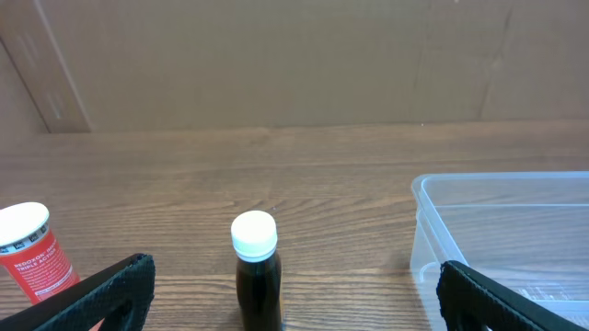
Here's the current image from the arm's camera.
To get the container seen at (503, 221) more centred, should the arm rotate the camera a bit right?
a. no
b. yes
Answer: b
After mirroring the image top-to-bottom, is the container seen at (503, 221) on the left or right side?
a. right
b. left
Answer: a
